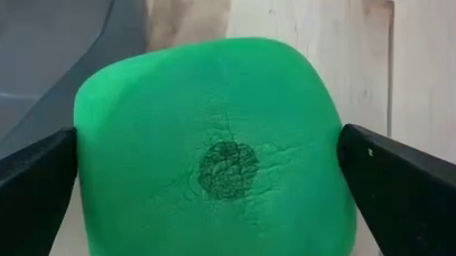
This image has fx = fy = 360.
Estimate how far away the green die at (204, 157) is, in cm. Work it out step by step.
Actual span ≈ 6.9 cm
Endpoints: (78, 157), (336, 157)
Apparent span = 336 − 78 = 258 px
Distance = focal length × actual span / apparent span = 360 × 6.9 / 258 = 9.6 cm
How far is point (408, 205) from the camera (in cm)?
8.0
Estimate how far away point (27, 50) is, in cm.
19.5
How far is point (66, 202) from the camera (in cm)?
9.7
